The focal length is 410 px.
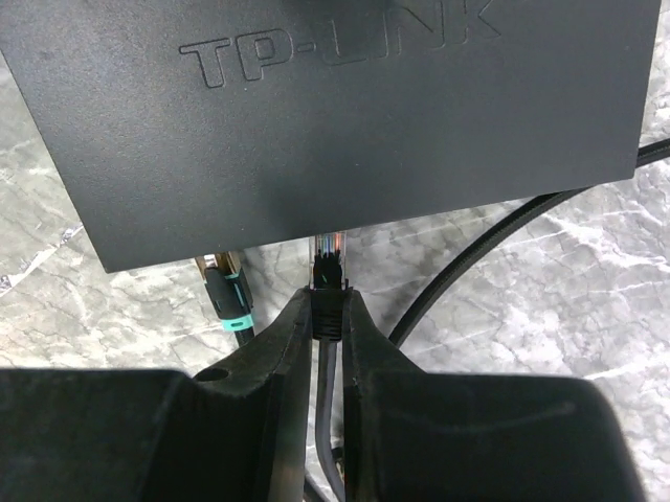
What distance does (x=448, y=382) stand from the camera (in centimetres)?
3.5

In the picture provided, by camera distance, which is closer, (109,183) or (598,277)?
(109,183)

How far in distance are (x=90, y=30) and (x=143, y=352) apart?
11.7 centimetres

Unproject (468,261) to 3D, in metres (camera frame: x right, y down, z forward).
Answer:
(0.046, 0.005, 0.151)

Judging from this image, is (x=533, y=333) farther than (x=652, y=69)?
Yes

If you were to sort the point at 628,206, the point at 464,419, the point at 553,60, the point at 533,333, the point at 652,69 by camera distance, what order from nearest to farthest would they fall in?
the point at 464,419 → the point at 553,60 → the point at 652,69 → the point at 628,206 → the point at 533,333

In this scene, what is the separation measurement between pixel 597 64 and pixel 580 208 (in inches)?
2.35

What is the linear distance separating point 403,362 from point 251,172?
0.205 feet

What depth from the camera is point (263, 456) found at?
0.063 m

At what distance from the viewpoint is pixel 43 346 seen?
15.8 cm

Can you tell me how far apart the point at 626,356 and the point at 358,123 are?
6.60 inches

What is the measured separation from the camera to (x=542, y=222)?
0.152 m

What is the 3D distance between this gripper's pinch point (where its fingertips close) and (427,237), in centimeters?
4.3

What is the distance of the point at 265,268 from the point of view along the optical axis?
151 mm

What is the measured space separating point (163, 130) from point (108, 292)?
7.8cm

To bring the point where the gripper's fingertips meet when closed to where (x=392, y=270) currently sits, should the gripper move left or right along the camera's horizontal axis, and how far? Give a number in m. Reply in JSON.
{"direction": "right", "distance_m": 0.024}

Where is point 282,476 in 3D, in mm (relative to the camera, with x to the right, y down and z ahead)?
(-11, 42, 75)

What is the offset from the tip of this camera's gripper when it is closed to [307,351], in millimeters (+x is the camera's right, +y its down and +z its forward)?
(-4, 9, -40)

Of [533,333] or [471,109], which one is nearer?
[471,109]

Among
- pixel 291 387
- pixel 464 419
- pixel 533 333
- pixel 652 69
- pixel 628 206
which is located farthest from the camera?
pixel 533 333

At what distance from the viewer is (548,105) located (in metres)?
0.110

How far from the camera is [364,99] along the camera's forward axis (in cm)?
10.5

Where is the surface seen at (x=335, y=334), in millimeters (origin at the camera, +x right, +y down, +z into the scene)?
(-3, 29, 141)

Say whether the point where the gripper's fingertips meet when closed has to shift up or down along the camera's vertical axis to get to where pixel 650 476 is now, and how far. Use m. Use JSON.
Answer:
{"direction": "down", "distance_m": 0.107}

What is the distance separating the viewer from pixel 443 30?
0.328 feet

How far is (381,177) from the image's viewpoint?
0.375 ft

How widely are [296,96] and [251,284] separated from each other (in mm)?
76
